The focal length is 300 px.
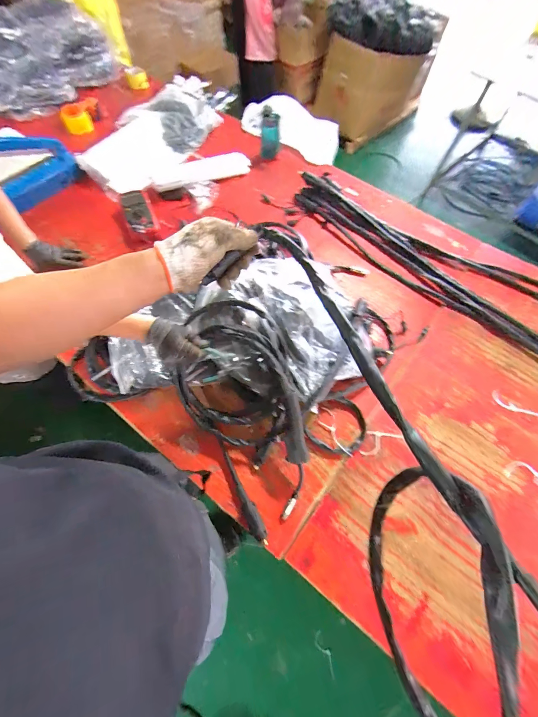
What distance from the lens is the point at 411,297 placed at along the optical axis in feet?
3.056

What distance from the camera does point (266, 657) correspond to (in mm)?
1207

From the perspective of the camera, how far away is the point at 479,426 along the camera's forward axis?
76.6cm

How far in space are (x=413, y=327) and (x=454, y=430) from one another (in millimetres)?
308

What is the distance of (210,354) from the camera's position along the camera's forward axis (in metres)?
0.636

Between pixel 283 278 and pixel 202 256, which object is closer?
pixel 202 256

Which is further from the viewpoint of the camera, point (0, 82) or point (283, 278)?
point (0, 82)

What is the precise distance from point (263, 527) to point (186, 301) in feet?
1.813

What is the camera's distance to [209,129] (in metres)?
1.280

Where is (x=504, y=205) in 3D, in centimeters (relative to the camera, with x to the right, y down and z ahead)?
(168.6, -109.8, 214.3)

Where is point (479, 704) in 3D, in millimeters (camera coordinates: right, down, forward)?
(363, 599, 517)

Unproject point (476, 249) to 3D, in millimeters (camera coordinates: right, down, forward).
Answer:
(749, -395, 1079)

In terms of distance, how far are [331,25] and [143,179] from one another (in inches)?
71.17

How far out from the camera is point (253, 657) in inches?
47.72

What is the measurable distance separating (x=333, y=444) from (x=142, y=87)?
1727 mm

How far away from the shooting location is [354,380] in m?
0.780

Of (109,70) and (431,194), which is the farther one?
(431,194)

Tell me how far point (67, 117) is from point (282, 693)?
236.0cm

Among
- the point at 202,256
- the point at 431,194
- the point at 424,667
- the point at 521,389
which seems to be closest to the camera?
the point at 202,256

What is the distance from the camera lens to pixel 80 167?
107.6 centimetres

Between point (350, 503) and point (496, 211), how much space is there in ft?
8.233

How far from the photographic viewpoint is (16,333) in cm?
35.6

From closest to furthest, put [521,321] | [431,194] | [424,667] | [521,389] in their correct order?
[424,667]
[521,389]
[521,321]
[431,194]
